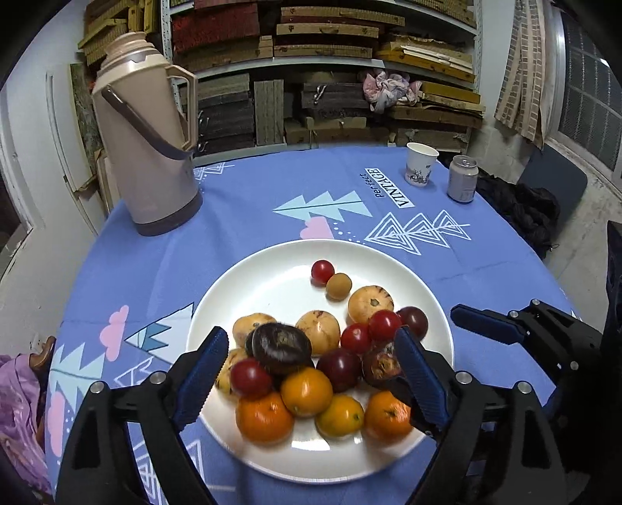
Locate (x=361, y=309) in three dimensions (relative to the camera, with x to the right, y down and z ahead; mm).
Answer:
(47, 43, 222)

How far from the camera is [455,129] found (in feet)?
3.901

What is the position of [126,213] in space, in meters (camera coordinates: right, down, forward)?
(-0.439, -0.122, 0.430)

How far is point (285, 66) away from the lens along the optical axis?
37.57 inches

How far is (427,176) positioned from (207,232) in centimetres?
45.5

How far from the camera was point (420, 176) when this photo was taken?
1.482 feet

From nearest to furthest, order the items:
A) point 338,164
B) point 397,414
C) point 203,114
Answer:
point 397,414 → point 338,164 → point 203,114

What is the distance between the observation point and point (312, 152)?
1.940ft

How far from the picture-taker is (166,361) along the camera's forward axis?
8.51 inches

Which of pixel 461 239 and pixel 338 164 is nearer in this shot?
pixel 461 239

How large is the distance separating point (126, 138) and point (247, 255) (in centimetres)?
27.8

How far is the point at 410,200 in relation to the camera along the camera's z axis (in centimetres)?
42.7

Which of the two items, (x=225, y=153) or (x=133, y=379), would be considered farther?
(x=225, y=153)

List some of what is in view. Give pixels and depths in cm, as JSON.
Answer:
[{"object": "tall beige flask", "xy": [146, 148], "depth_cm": 27.1}, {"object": "white plate", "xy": [272, 288], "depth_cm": 27.3}, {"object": "dark purple fruit", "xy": [282, 348], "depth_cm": 15.4}]

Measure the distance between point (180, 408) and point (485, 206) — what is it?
58.8 centimetres

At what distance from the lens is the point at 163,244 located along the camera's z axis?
355 millimetres

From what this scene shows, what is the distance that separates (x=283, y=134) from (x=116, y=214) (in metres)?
1.065

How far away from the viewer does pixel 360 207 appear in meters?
0.409
